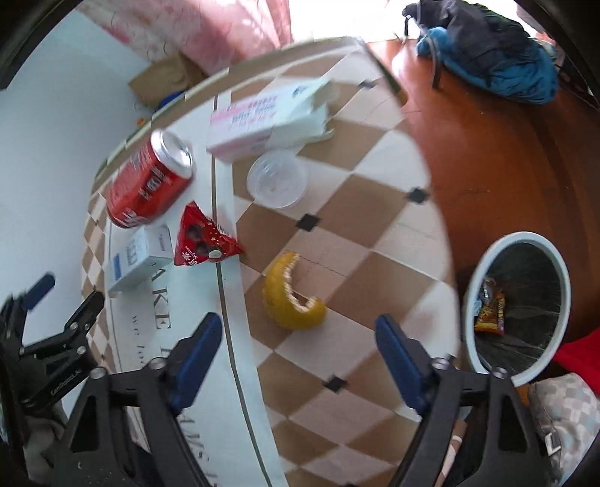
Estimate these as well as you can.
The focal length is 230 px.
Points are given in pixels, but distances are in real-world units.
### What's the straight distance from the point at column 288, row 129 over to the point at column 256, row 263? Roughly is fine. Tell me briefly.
About 106 mm.

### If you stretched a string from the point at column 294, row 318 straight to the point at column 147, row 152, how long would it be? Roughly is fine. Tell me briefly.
194 mm

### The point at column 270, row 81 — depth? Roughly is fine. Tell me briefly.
I'd say 203 mm.

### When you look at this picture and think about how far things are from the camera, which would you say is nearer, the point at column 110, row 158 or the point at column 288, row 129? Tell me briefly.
The closer one is the point at column 288, row 129.

